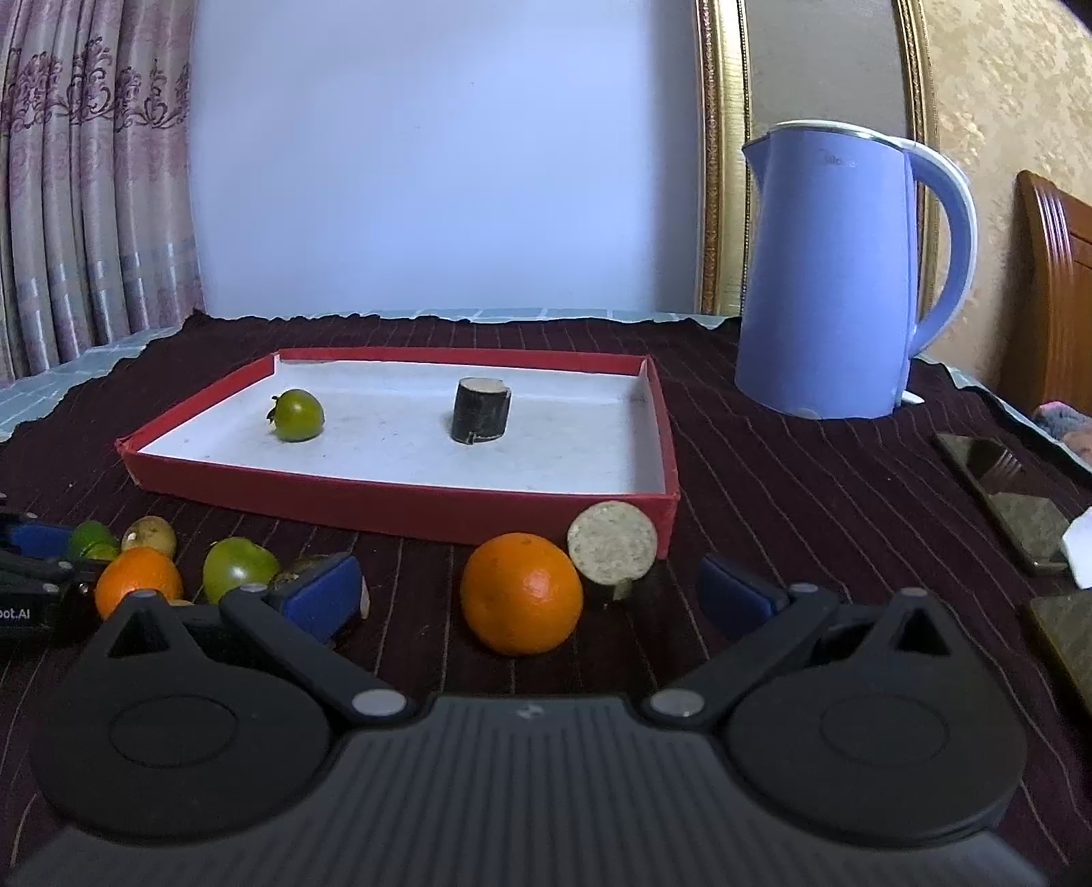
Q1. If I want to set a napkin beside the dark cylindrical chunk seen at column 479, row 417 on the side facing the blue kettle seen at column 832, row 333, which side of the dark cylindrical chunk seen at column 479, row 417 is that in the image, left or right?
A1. right

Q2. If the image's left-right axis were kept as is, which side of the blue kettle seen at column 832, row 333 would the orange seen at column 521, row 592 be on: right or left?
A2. left

